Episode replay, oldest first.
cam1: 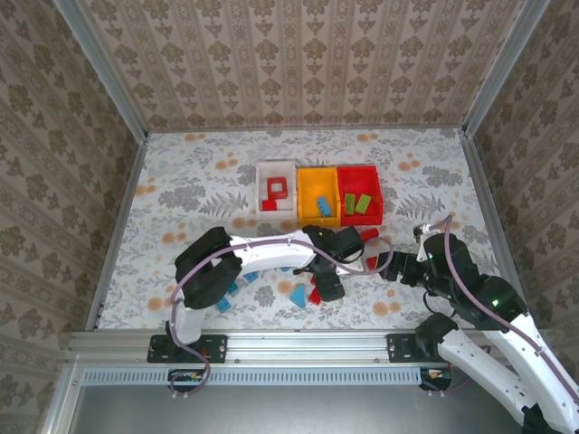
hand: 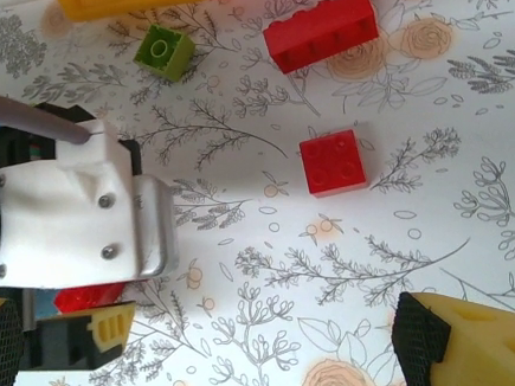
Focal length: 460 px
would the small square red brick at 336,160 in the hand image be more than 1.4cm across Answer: yes
